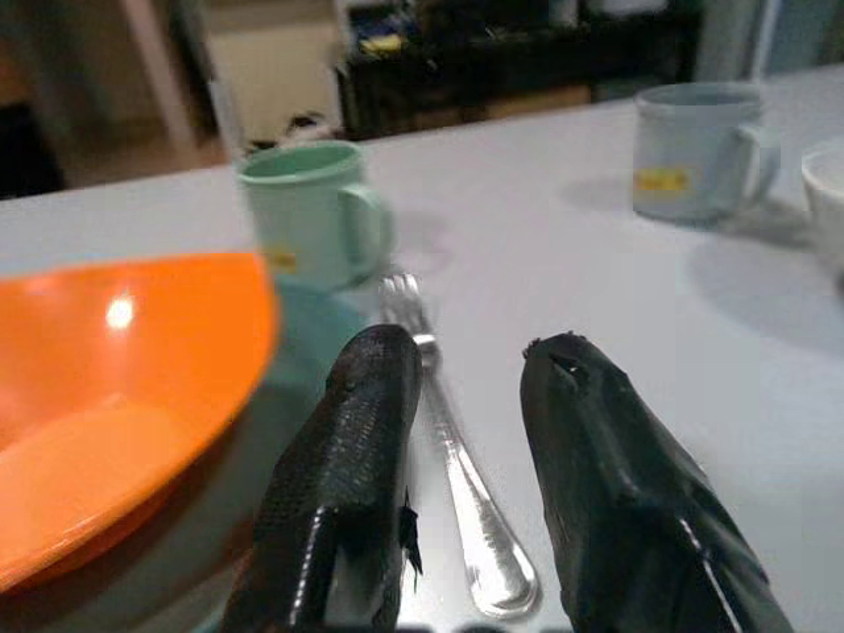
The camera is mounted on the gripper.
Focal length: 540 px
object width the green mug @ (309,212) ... 0.08 m
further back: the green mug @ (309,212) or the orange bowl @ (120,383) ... the green mug
